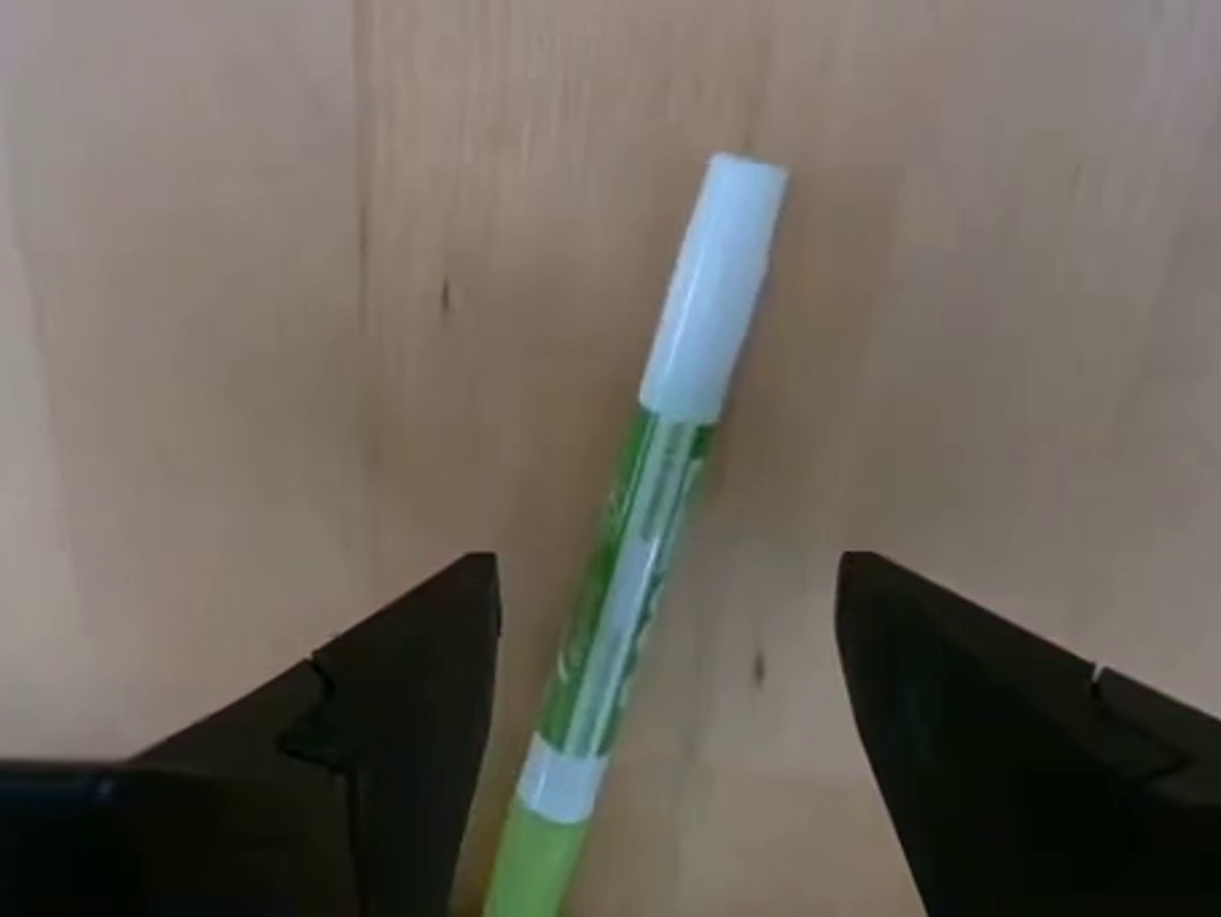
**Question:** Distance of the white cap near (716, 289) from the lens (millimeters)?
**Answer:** Somewhere near 101 millimeters.

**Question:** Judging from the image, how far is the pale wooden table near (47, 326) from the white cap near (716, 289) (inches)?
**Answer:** 3 inches or so.

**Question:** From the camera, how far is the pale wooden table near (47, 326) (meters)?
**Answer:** Estimated at 0.11 meters.

